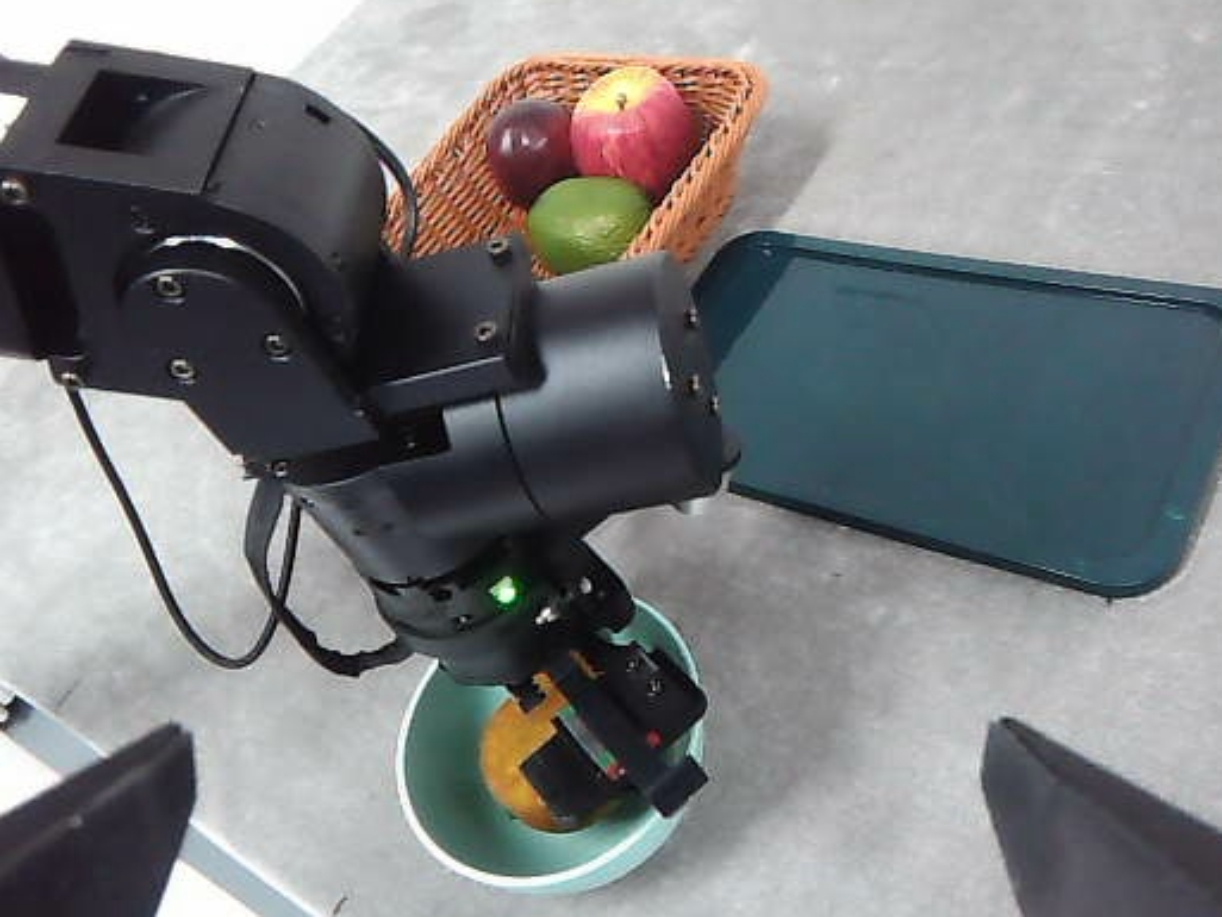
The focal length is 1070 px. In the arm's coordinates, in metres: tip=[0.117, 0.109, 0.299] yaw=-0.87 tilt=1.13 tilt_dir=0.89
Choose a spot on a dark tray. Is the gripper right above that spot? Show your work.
Dark tray: pixel (975, 406)
Where the gripper would land: below the picture
Offset right in the picture ≈ 0.082 m
Offset up in the picture ≈ 0.294 m
Picture right, in the arm's axes = (cos(yaw), sin(yaw)) = (cos(-0.87), sin(-0.87)) = (0.645, -0.764)
Picture up, in the arm's axes = (-sin(yaw), cos(yaw)) = (0.764, 0.645)
Move = offset right * picture right + offset up * picture up = 0.082 * (0.645, -0.764) + 0.294 * (0.764, 0.645) = (0.278, 0.127) m
Target = tip + move = (0.117, 0.109) + (0.278, 0.127) = (0.395, 0.236) m
Distance to move = sqrt(0.278^2 + 0.127^2) = 0.306 m
Lined up (within 0.02 m)? 0.306 >= 0.02, so no
